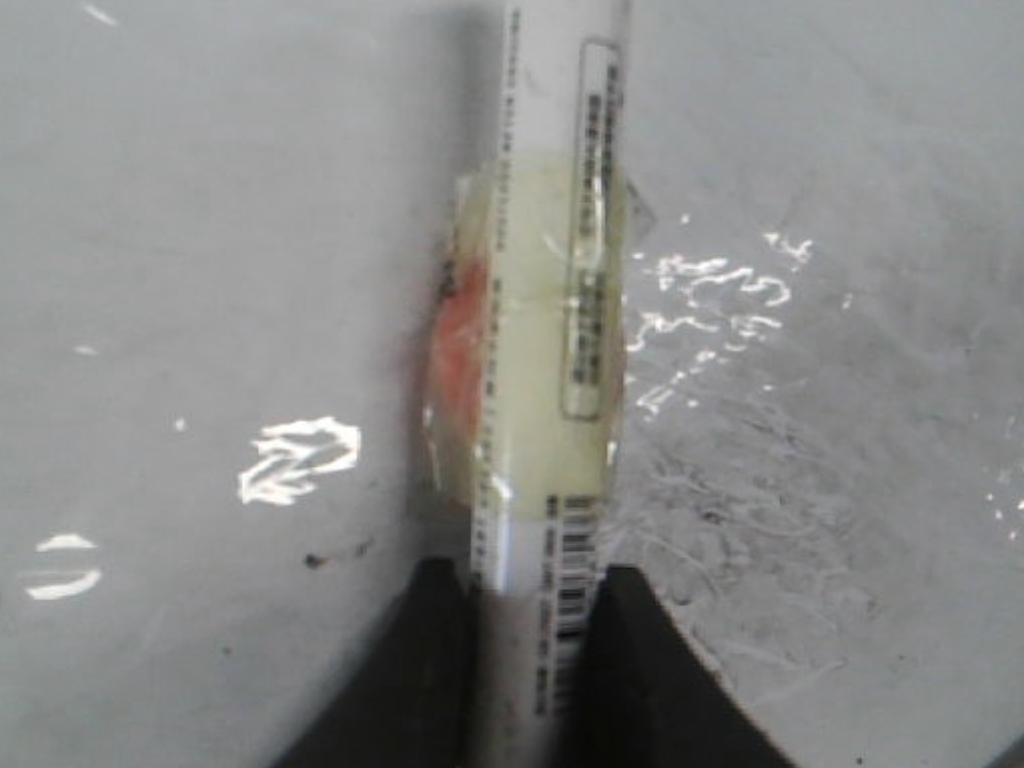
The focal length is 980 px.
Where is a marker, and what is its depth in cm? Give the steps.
Position in the image: (556, 231)
Endpoints: (482, 391), (618, 399)
Apparent size = sqrt((618 - 482)^2 + (399 - 391)^2) = 136 px
Physical size ≈ 1.5 cm
Depth = focal length * physical size / apparent size = 980 * 1.5 / 136 = 10.8 cm
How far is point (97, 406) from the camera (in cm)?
11.5
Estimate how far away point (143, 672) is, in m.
0.116
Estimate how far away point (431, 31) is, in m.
0.142
